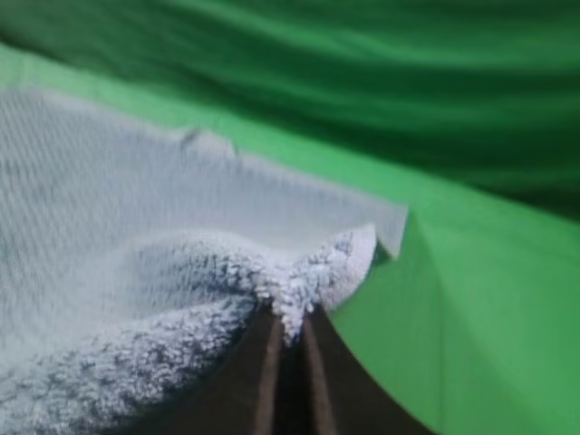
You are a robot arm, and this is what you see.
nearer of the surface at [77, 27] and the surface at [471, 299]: the surface at [471, 299]
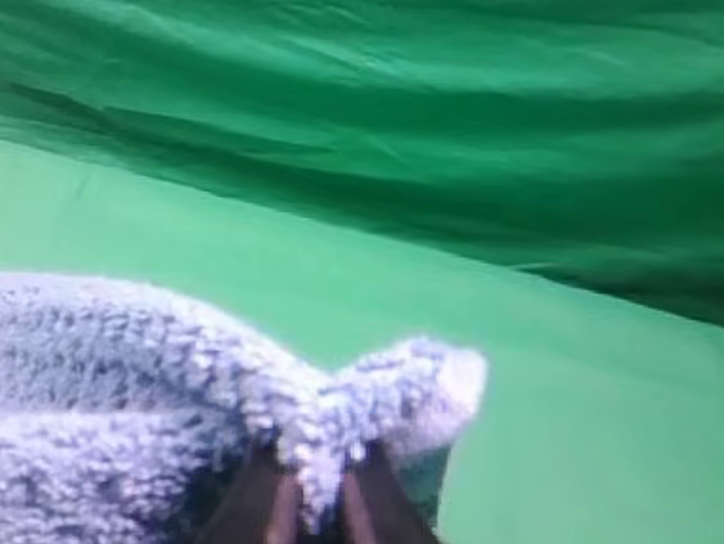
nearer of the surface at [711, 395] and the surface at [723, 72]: the surface at [723, 72]
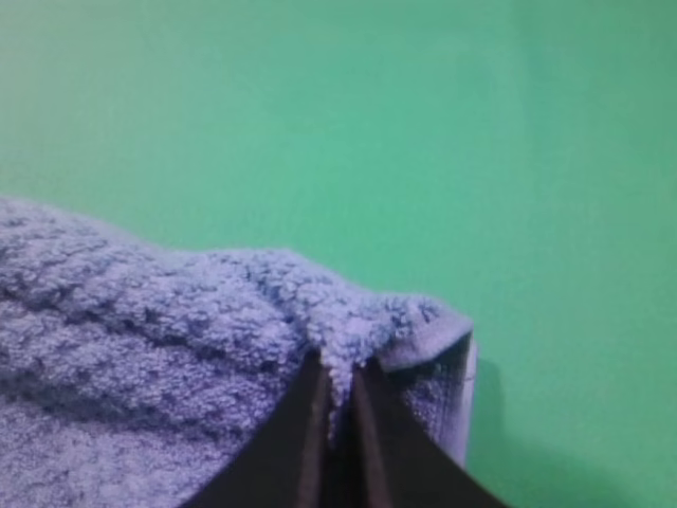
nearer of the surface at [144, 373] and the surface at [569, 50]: the surface at [144, 373]
